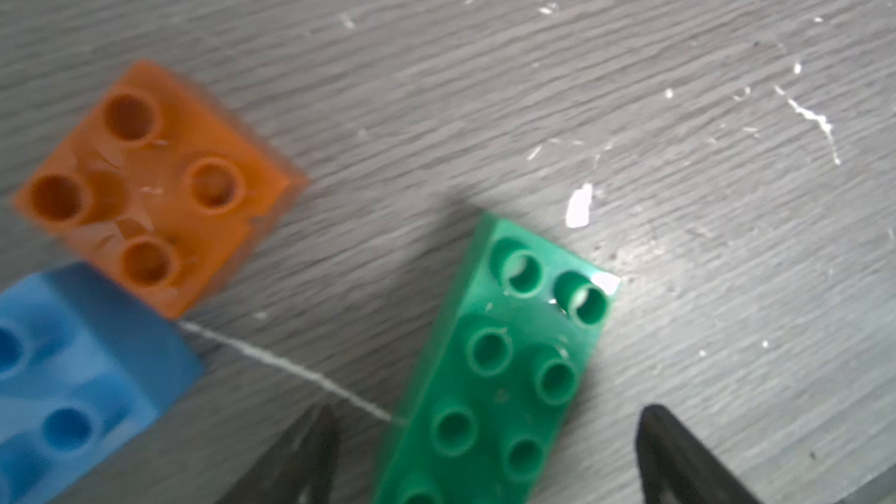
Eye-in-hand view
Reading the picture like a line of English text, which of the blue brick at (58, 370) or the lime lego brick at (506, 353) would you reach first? the blue brick
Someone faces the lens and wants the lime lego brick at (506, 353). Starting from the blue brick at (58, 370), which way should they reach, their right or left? left
